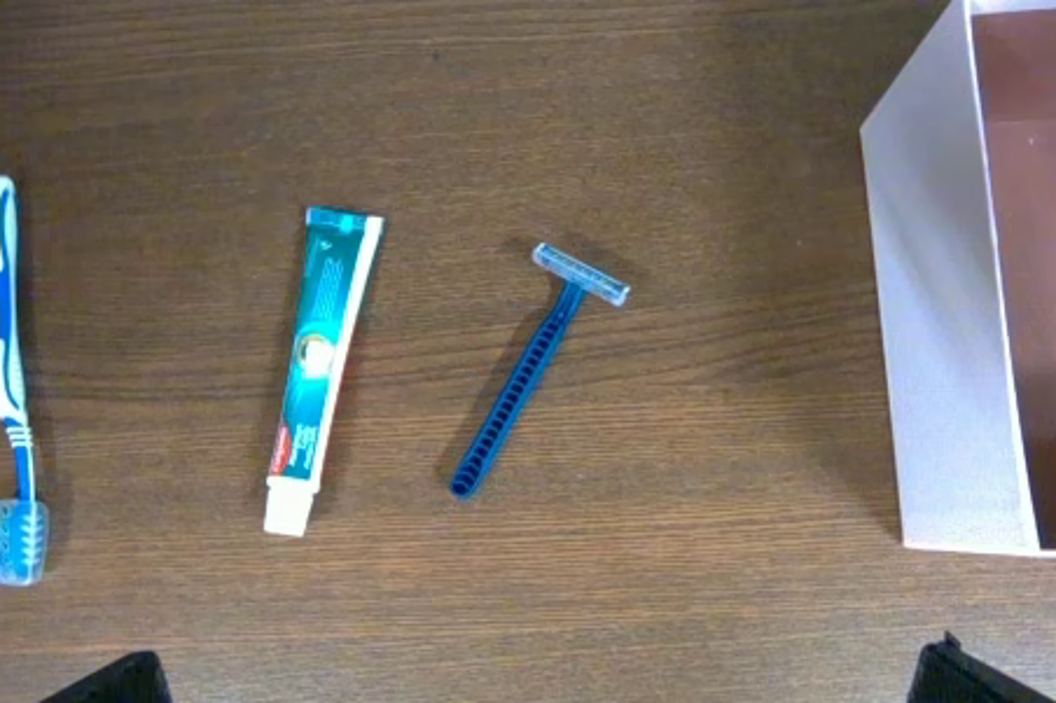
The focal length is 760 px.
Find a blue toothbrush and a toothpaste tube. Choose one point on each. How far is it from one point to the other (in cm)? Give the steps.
Blue toothbrush: at (12, 517), depth ≈ 32.2 cm
Toothpaste tube: at (344, 234), depth ≈ 33.9 cm
Difference in the image plane ≈ 18.6 cm
Depth difference = 33.9 - 32.2 = 1.7 cm
Total distance = √(difference in the image plane² + depth difference²) = √(18.6² + 1.7²) = 18.7 cm
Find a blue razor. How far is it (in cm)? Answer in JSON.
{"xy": [582, 279], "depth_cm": 32.5}
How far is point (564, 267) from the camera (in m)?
0.324
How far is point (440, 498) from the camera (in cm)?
32.8
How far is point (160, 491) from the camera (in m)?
0.334
